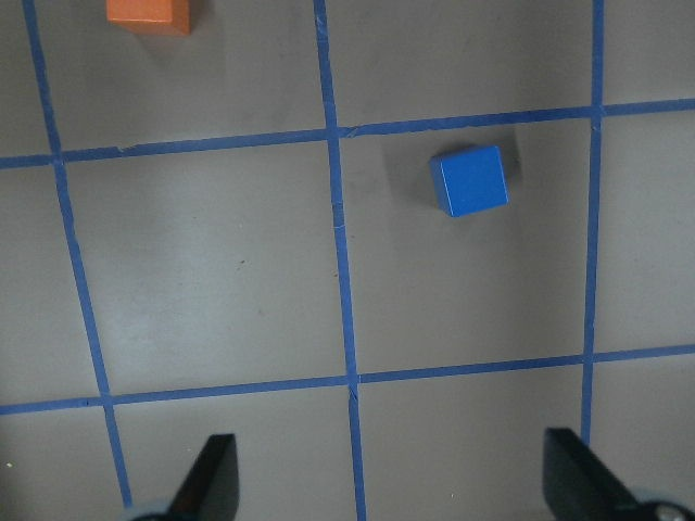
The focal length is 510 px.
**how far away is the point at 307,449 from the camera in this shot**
approximately 52.1 cm

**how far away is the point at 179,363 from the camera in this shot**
approximately 49.5 cm

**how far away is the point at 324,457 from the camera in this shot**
approximately 52.3 cm

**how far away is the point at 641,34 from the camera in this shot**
approximately 43.7 cm

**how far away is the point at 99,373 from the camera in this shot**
approximately 49.4 cm

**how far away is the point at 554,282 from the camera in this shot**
approximately 48.7 cm

